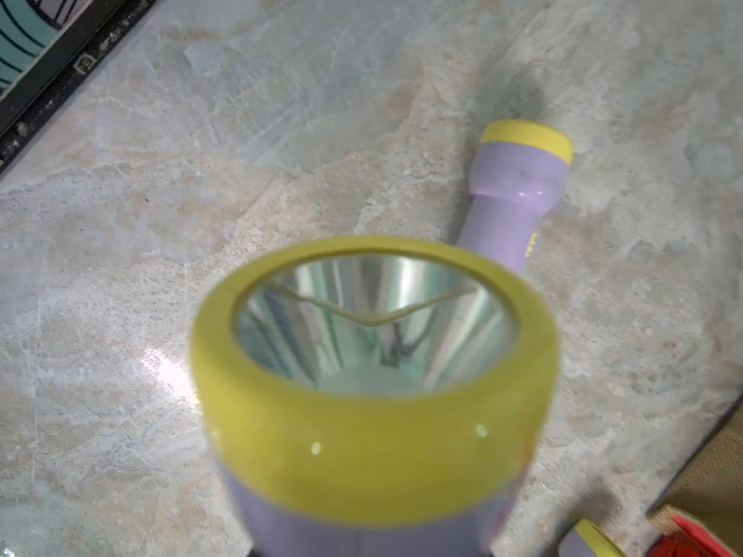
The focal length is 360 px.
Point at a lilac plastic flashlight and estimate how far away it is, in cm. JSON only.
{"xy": [522, 161], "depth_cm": 16.7}
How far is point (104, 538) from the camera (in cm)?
20.6
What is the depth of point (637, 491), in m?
0.275
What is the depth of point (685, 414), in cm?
26.9
